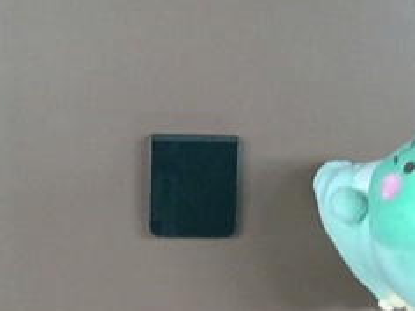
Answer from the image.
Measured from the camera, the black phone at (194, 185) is 57.0 cm away.
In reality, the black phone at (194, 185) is 7.4 cm wide.
